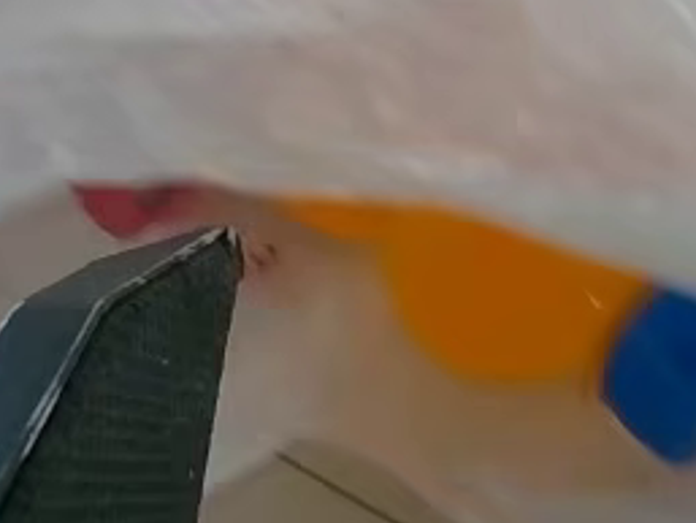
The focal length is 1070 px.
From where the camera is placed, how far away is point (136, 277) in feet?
0.277

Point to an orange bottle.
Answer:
(477, 285)

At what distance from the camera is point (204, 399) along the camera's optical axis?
0.320 feet

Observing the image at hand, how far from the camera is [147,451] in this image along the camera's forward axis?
3.22 inches

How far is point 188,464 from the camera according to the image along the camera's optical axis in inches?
3.59

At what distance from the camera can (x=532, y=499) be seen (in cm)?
16.3

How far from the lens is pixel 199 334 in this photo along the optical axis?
0.313 ft

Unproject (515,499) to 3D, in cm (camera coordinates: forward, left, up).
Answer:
(16.3, -2.6, -3.6)

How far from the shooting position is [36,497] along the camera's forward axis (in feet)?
0.218

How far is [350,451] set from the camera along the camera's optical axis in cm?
17.5

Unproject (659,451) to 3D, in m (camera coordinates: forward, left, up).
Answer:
(0.160, -0.047, -0.029)
